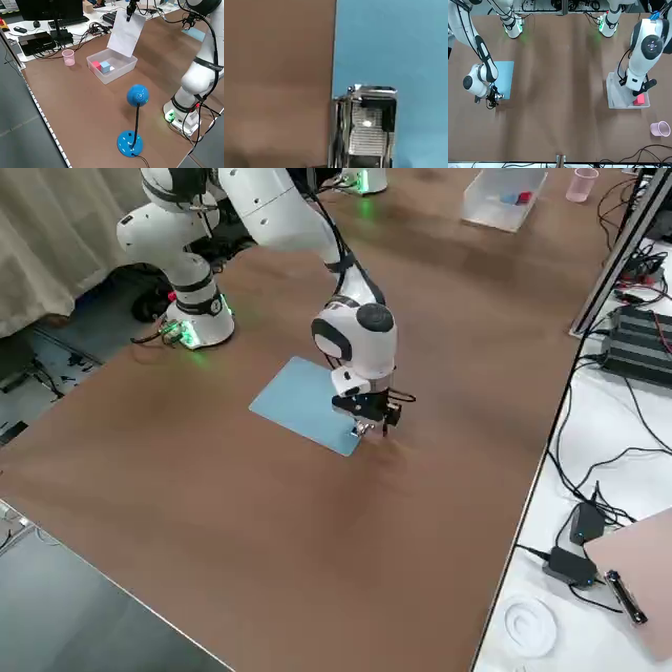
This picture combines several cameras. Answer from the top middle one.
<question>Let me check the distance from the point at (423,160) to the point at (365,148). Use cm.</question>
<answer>3.0 centimeters</answer>
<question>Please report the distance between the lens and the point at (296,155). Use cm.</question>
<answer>15.0 centimeters</answer>
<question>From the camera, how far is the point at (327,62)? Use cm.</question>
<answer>14.2 centimeters</answer>
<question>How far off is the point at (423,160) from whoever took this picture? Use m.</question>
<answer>0.150 meters</answer>
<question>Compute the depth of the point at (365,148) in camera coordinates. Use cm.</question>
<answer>14.5 centimeters</answer>
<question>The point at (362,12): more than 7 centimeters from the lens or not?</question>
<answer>yep</answer>
